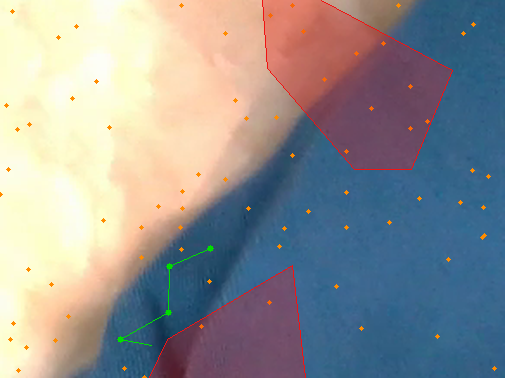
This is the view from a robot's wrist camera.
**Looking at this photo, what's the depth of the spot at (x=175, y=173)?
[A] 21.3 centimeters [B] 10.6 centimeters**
[A] 21.3 centimeters

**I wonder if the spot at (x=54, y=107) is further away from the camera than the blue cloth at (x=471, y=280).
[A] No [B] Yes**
[A] No

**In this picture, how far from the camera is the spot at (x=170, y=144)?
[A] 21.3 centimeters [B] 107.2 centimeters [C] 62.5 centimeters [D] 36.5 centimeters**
[A] 21.3 centimeters

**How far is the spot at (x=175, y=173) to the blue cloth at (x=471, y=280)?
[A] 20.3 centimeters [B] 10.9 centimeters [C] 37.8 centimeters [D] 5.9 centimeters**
[B] 10.9 centimeters

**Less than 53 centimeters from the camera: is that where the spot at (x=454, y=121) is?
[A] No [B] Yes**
[B] Yes

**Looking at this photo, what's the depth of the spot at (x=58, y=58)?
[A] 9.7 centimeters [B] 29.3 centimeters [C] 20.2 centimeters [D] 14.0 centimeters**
[C] 20.2 centimeters

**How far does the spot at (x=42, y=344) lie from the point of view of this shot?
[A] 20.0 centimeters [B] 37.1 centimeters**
[A] 20.0 centimeters

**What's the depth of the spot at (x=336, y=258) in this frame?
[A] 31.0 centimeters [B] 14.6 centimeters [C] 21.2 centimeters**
[C] 21.2 centimeters

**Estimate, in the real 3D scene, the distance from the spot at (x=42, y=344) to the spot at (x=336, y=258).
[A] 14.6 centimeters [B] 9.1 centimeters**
[B] 9.1 centimeters

